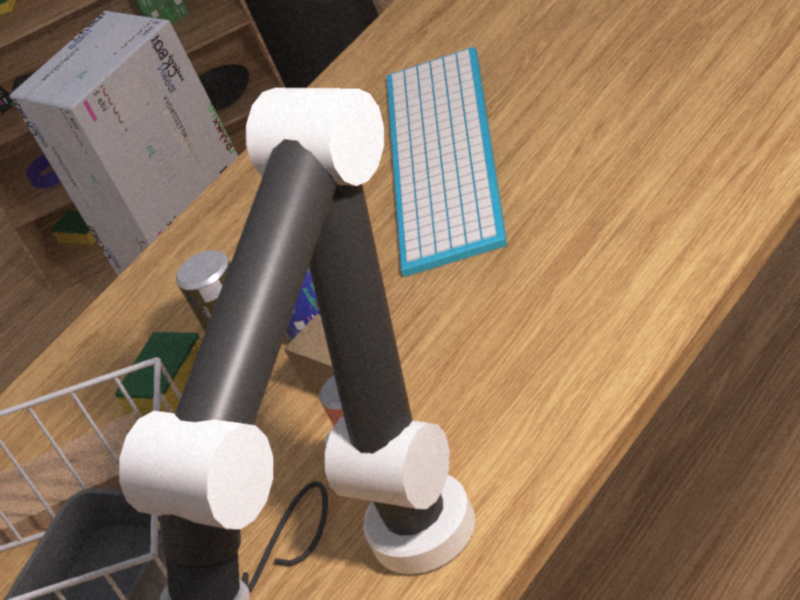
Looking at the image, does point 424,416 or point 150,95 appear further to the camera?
point 150,95

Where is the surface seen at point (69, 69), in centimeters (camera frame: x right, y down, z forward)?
(-61.5, -42.9, 309.3)

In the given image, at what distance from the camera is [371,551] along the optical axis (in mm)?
1680

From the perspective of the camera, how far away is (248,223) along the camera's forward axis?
140.3 centimetres

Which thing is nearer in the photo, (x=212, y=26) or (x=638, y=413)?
(x=638, y=413)

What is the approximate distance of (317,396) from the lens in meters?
1.883

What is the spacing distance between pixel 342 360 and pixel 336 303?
60 mm

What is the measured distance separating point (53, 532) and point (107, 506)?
2.55 inches

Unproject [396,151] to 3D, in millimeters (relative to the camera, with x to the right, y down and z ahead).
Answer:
(-5, -193, 2164)

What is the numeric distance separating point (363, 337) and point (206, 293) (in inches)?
17.46

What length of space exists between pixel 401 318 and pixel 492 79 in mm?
457

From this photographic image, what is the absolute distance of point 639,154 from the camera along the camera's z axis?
2008mm

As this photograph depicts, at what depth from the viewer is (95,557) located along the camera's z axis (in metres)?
1.808

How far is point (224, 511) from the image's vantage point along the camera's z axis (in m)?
1.283

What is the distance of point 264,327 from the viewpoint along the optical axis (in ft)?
4.434

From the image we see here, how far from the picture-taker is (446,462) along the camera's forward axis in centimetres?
161.1

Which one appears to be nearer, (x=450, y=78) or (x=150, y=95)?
(x=450, y=78)
